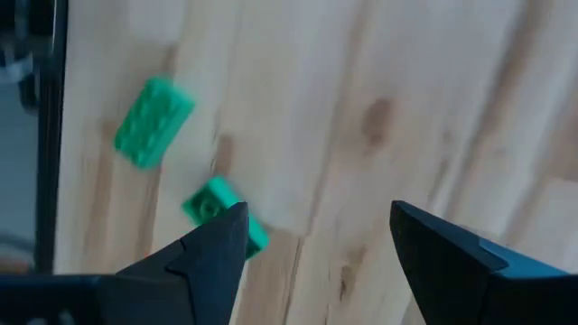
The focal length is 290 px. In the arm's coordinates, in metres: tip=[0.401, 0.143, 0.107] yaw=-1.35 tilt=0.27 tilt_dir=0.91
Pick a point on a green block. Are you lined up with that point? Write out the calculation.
Green block: pixel (161, 109)
Spot straight below the gripper: (335, 165)
Error right in the picture ≈ -0.122 m
Error up in the picture ≈ 0.041 m
Picture right, in the arm's axes = (cos(yaw), sin(yaw)) = (cos(-1.35), sin(-1.35)) = (0.219, -0.976)
Picture up, in the arm's axes = (-sin(yaw), cos(yaw)) = (0.976, 0.219)
Move = error right * picture right + error up * picture up = -0.122 * (0.219, -0.976) + 0.041 * (0.976, 0.219) = (0.013, 0.128) m
Target = tip + move = (0.401, 0.143) + (0.013, 0.128) = (0.414, 0.271) m
Distance to move = sqrt(0.013^2 + 0.128^2) = 0.129 m
Lined up (within 0.02 m)? 0.129 >= 0.02, so no
